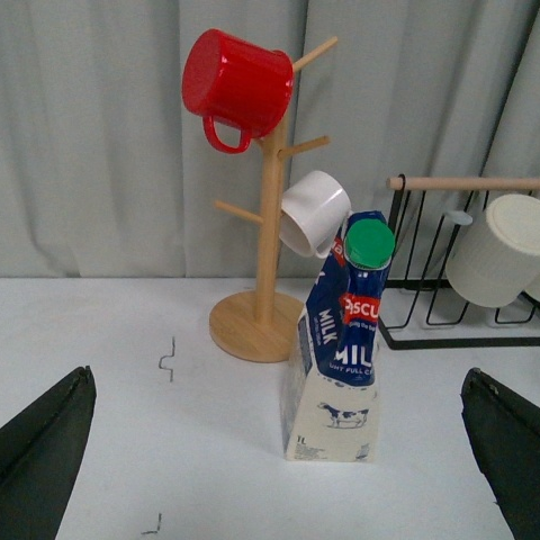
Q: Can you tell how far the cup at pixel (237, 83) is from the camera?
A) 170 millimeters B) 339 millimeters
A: B
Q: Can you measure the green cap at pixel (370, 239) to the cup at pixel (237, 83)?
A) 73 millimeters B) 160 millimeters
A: B
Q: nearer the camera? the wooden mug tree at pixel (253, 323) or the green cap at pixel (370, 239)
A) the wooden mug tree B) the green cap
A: B
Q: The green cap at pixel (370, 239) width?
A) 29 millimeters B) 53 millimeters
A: A
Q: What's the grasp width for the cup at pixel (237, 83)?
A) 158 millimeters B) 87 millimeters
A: B
